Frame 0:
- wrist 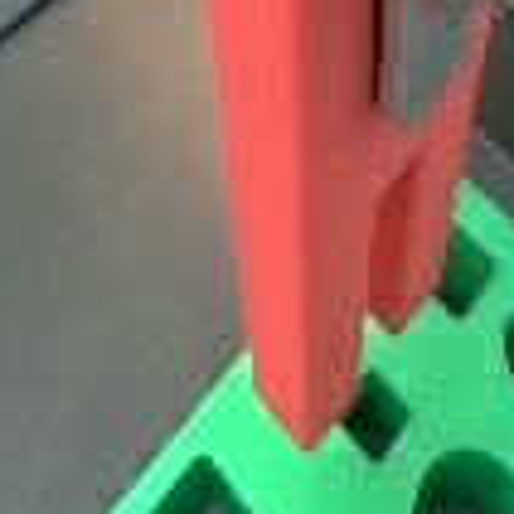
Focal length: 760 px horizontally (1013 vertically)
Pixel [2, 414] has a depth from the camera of 42.7 cm.
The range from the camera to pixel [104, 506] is 40.3 cm.
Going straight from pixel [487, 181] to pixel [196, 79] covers 19.8 cm.
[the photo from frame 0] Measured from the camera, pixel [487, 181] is 46.6 cm away.
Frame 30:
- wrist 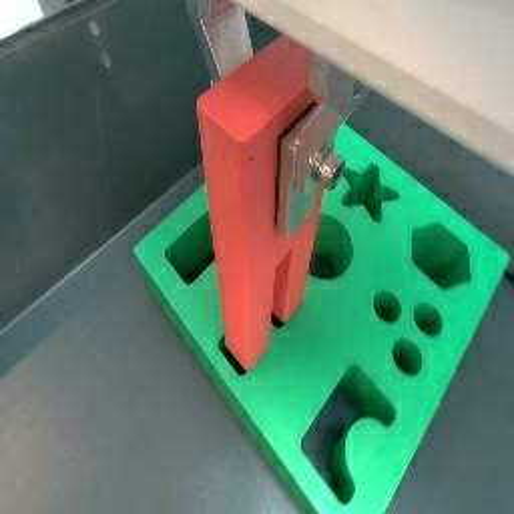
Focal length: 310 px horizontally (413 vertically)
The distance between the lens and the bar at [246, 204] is 12.0 cm.
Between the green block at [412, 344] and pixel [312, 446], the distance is 9.9 cm.
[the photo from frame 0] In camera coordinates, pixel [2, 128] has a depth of 50.3 cm.
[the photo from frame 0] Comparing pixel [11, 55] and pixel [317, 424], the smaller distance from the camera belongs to pixel [317, 424].
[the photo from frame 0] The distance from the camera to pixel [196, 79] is 50.9 cm.
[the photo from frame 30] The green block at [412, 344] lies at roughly 23.8 cm from the camera.
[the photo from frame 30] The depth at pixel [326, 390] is 22.1 cm.
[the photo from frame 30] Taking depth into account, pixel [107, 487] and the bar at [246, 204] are 21.6 cm apart.
